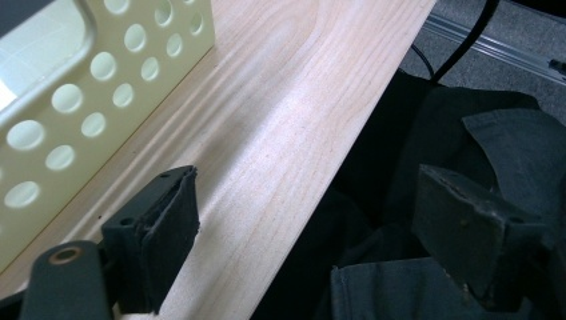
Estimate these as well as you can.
What's the distance from my viewpoint to point (127, 100)?
(A) 11 centimetres
(B) 5 centimetres
(A) 11 centimetres
Can you estimate how far point (354, 166) is from point (14, 116)?
(A) 24 centimetres
(B) 13 centimetres
(A) 24 centimetres
Depth of point (354, 166) from the viewer?
(A) 27 centimetres
(B) 88 centimetres
(C) 60 centimetres
(D) 40 centimetres
(A) 27 centimetres
Guess how far point (228, 43) is from the lens.
(A) 15 centimetres
(B) 29 centimetres
(A) 15 centimetres
depth from camera for point (14, 116)
(A) 5 centimetres
(B) 7 centimetres
(B) 7 centimetres
What's the distance between point (481, 224) and point (84, 106)?
(A) 12 centimetres
(B) 6 centimetres
(A) 12 centimetres
i need the depth for point (84, 106)
(A) 3 centimetres
(B) 9 centimetres
(C) 17 centimetres
(D) 5 centimetres
(B) 9 centimetres
Estimate the camera's range to point (481, 224).
(A) 2 centimetres
(B) 3 centimetres
(C) 1 centimetre
(D) 6 centimetres
(D) 6 centimetres
